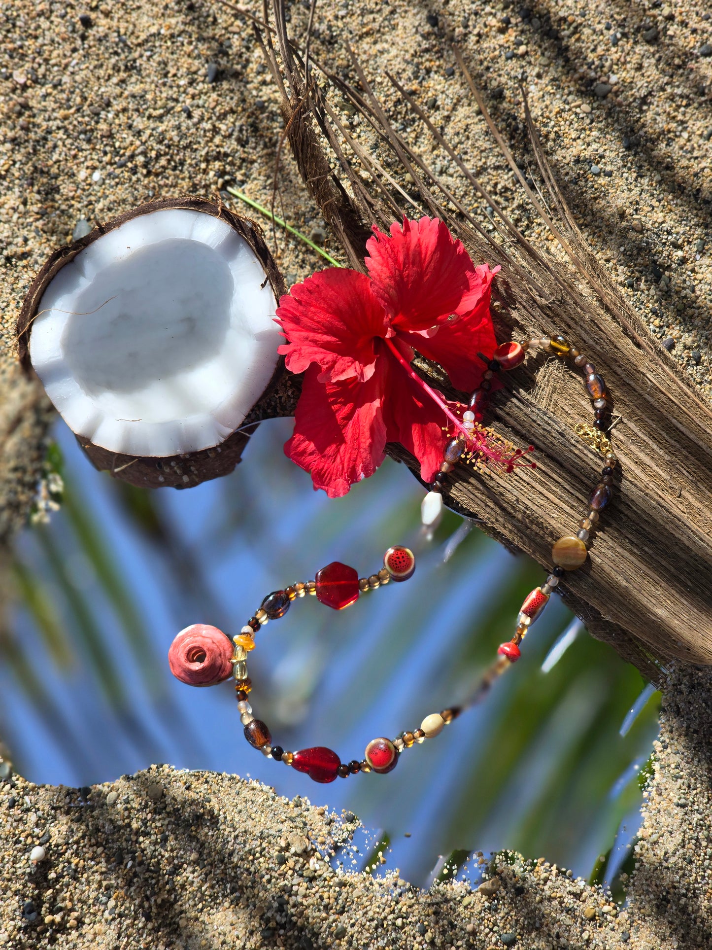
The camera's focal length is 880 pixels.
Q: What's the range from the camera to the coconut half located at <157, 338>? In centimeters, please. Roughly is fine. Format: JSON
A: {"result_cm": 35}
Q: What is the Euclidean distance between the beaded necklace located at <400, 564> and the red hibiscus flower located at <380, 352>? In centimeters, please. Roughly is fine. Format: JSON
A: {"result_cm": 9}
Q: What's the camera's distance to the oval bead located at <200, 655>? In centimeters, please. Roughly is fine. Format: JSON
A: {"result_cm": 35}
Q: Taking depth into account, what's the distance between the oval bead located at <200, 655> and the hibiscus petal located at <339, 429>? In centimeters, please. Roughly is fine. Format: JSON
A: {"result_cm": 11}
Q: Check if the hibiscus petal located at <339, 429> is closer to camera than point <468, 205>. Format: JSON
A: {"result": true}
